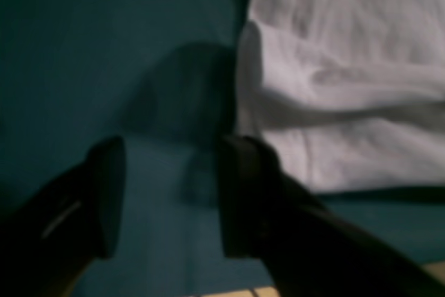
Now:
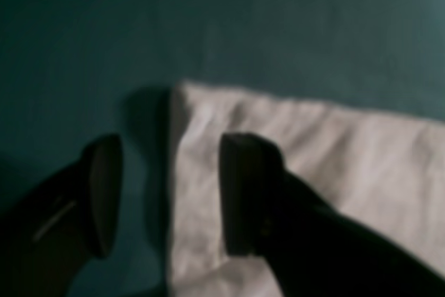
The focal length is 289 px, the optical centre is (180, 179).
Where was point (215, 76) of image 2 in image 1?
out of view
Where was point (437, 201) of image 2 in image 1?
out of view
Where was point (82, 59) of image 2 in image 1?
out of view
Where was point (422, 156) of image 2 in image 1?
out of view
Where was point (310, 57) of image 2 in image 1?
out of view
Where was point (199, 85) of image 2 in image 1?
out of view
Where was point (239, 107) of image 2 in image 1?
out of view
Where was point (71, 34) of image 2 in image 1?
out of view
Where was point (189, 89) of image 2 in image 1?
out of view
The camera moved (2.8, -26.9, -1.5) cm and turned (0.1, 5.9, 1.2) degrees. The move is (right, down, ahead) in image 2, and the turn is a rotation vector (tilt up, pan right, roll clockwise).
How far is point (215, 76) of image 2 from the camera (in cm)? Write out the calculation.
In image 1: out of view, so can't triangulate
Depth ≈ 16.4 cm
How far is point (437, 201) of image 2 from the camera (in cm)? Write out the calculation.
In image 1: out of view, so can't triangulate
Depth ≈ 28.6 cm
